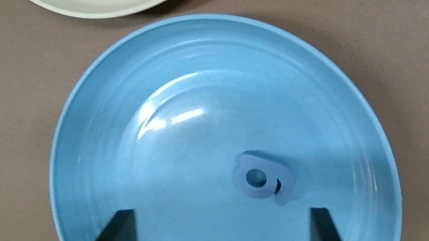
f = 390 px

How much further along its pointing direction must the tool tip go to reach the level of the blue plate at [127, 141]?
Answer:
Estimated 76 millimetres.
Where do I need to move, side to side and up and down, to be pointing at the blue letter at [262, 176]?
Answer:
Translate 19 millimetres right and 2 millimetres up.
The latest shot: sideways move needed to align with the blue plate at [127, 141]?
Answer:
Looks like 63 millimetres left.
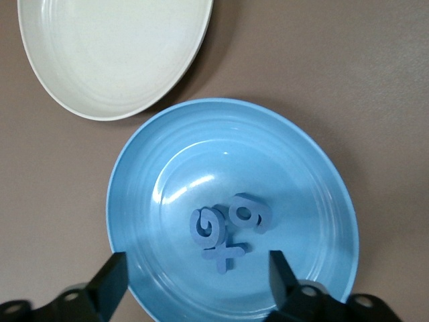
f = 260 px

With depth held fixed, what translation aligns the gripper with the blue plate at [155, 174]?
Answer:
Move 42 millimetres left and 41 millimetres up.
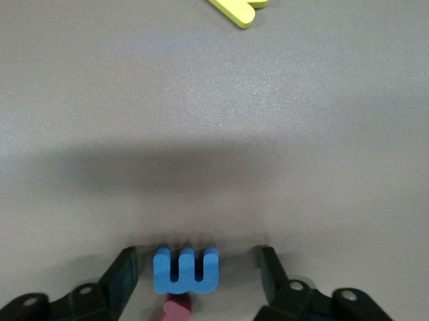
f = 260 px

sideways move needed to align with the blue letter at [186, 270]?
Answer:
Around 5 millimetres left.
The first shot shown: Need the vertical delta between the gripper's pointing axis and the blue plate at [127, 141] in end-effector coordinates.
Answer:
You need 14 millimetres up.
